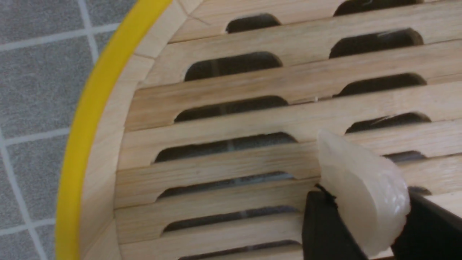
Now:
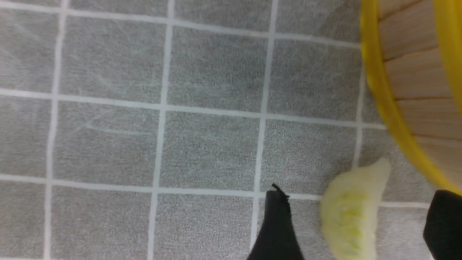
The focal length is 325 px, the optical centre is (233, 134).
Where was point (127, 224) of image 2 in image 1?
out of view
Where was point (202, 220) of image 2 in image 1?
out of view
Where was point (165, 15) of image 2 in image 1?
out of view
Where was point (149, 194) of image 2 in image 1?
out of view
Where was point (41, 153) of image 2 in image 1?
out of view
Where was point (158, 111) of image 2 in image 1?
out of view
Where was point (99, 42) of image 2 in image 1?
out of view
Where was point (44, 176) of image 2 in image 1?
out of view
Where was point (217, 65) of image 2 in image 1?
out of view
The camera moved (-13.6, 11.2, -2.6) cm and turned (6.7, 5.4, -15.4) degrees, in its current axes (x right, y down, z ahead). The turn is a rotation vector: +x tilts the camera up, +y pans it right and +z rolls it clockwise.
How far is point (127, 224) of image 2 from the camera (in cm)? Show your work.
In image 1: out of view, so can't triangulate
Depth ≈ 15.5 cm
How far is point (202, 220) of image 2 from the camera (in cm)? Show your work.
In image 1: out of view, so can't triangulate
Depth ≈ 15.9 cm
